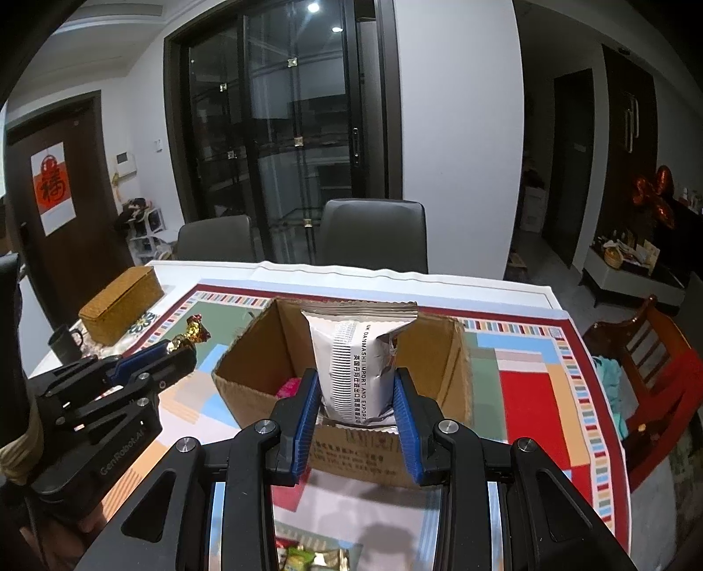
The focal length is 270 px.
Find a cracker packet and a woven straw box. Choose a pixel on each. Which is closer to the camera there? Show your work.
Cracker packet: at (352, 336), depth ≈ 9.9 cm
Woven straw box: at (132, 292), depth ≈ 54.3 cm
Depths: 9.9 < 54.3
Closer: cracker packet
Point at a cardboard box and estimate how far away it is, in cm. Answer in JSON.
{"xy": [274, 349], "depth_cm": 34.3}
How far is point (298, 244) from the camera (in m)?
1.73
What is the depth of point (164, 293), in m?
0.67
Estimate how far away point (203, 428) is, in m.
0.33
